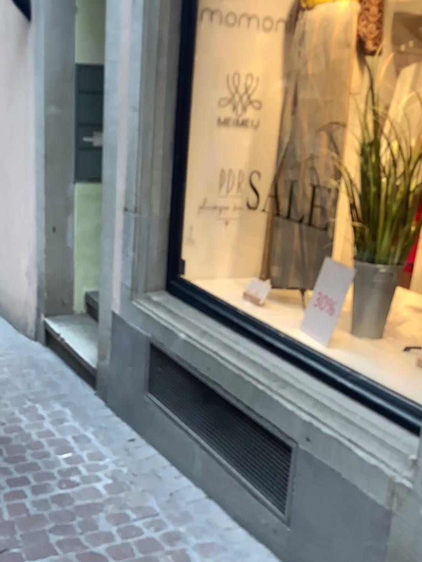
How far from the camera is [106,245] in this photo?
367 centimetres

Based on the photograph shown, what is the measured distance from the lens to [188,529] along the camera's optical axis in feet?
8.56

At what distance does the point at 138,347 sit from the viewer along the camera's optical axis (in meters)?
3.37

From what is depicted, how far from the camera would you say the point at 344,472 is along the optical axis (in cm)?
212

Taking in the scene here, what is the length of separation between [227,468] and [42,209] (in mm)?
2458

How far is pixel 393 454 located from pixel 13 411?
86.0 inches

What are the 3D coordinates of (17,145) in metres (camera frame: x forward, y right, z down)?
(4.80, -1.24, -0.87)

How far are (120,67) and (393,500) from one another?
2135 mm

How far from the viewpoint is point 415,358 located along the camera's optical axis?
2.66 m

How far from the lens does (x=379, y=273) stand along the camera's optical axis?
2.78 metres

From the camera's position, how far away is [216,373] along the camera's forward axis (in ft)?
9.09

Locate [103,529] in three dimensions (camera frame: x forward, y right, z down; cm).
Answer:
(259, -38, 88)

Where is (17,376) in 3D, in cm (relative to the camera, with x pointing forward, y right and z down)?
(410, -108, 53)

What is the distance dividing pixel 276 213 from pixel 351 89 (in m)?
0.63

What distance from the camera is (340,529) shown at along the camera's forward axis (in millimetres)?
2146

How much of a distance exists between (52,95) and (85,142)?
32 centimetres

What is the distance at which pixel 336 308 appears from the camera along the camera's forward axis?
311 cm
